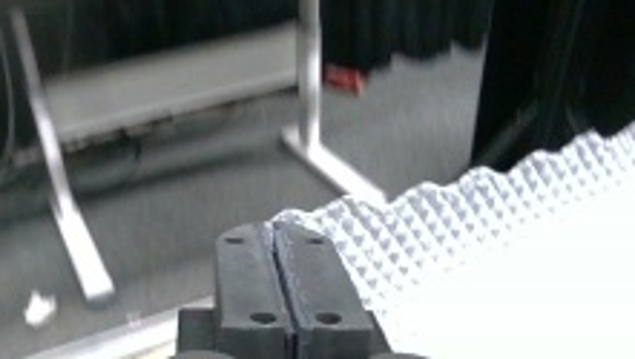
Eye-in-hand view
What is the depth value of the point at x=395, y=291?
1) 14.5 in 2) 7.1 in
2)
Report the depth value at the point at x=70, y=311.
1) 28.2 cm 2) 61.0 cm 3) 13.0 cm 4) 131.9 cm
4)
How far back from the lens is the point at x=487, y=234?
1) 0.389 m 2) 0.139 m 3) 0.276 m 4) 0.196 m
4)
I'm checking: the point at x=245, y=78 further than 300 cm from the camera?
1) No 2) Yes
1)
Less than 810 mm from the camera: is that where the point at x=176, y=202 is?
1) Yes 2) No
2)
